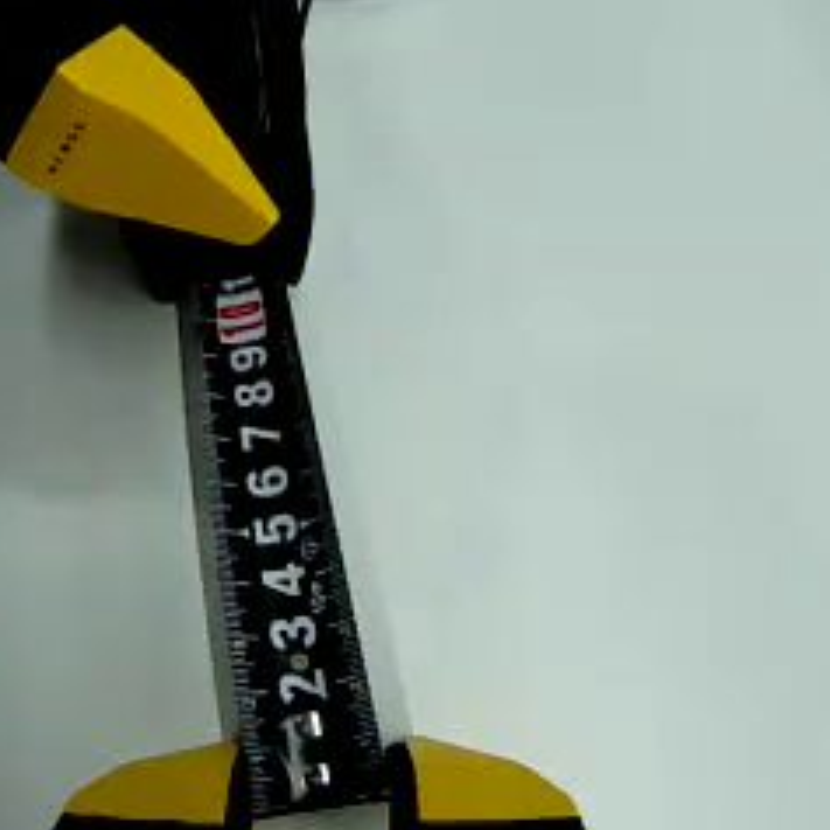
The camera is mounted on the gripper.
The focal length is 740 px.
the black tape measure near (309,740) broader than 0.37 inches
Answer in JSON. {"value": true}
